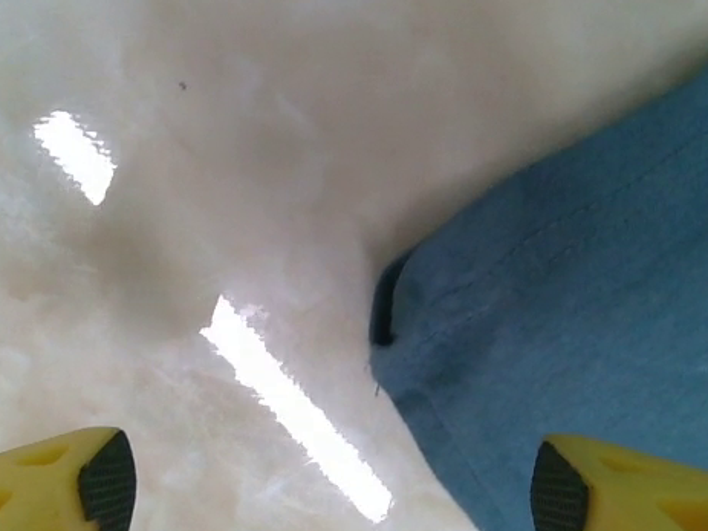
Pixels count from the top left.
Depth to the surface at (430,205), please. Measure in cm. That's 10.7 cm.
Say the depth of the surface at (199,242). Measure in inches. Estimated at 4.2 in.
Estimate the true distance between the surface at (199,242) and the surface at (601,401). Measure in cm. 8.6 cm
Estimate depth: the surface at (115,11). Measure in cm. The camera is 9.1 cm from the surface at (115,11).
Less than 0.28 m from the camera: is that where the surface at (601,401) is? Yes
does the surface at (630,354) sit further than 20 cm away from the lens No
